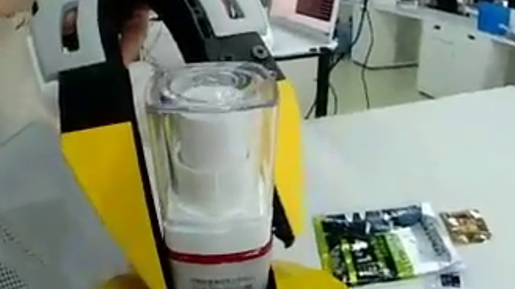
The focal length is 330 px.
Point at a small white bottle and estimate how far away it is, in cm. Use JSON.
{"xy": [211, 110], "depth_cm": 7.0}
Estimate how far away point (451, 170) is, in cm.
43.7
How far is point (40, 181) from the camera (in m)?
0.267
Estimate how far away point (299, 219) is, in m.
0.091
